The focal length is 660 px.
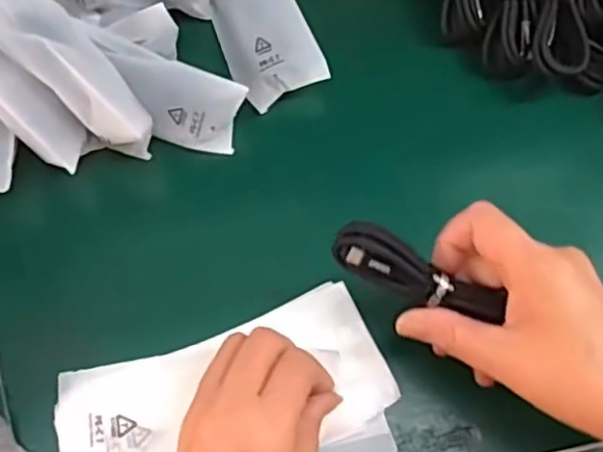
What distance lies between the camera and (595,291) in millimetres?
318

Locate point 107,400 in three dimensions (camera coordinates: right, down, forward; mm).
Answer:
(-108, 96, 363)

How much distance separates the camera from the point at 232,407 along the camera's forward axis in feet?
1.011

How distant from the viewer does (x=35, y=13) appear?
15.96 inches

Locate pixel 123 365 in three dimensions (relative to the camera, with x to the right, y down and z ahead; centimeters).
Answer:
(-10.3, 8.0, 37.6)

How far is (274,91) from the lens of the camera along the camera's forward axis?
434 millimetres

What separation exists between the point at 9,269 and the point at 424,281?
0.269 m

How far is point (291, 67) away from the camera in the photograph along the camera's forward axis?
1.414 ft

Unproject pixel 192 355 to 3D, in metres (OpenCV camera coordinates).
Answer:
(-0.064, 0.075, 0.384)

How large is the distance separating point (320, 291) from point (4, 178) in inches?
7.98

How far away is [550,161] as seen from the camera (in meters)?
0.453

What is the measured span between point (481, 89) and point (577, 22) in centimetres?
7.1

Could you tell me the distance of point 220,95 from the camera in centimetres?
41.2

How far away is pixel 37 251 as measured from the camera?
1.430 feet

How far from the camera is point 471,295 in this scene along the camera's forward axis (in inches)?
13.40

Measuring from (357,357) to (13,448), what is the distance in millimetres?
193

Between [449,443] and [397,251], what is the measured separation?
0.117 metres

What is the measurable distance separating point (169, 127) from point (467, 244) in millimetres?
202
